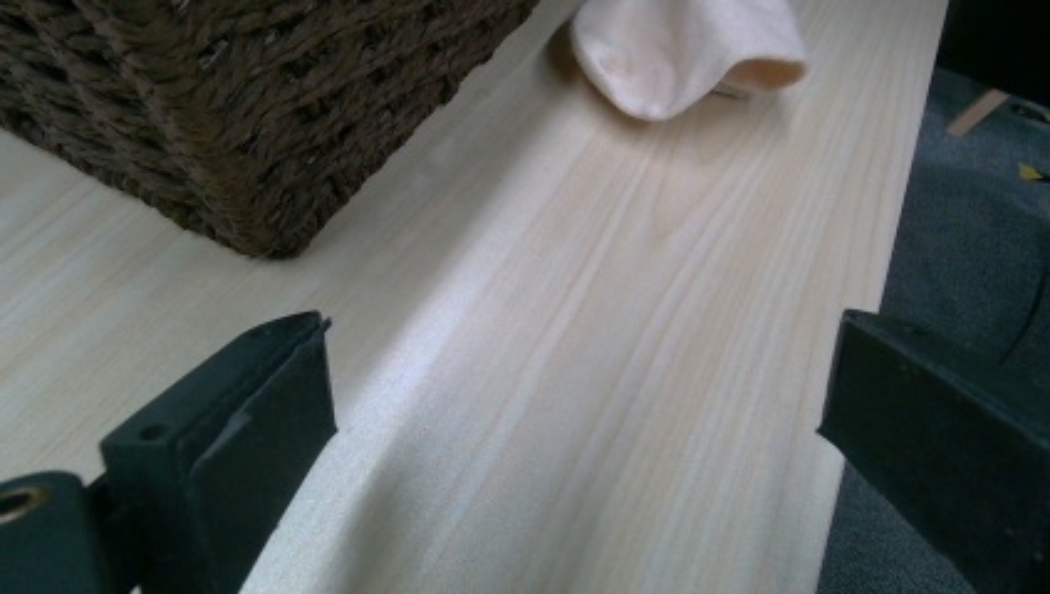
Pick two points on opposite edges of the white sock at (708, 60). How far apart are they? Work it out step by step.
Physical span ~ 7.4 cm
Edge pixels: (580, 60), (803, 60)
Span in the image = 803 - 580 = 223 px
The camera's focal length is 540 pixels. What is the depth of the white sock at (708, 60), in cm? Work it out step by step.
Distance = focal length * physical span / span in the image = 540 * 7.4 / 223 = 17.9 cm
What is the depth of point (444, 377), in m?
0.141
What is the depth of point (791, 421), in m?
0.148
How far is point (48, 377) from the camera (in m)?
0.128
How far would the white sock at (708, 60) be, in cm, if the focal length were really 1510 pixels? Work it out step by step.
Distance = focal length * physical span / span in the image = 1510 * 7.4 / 223 = 50.1 cm
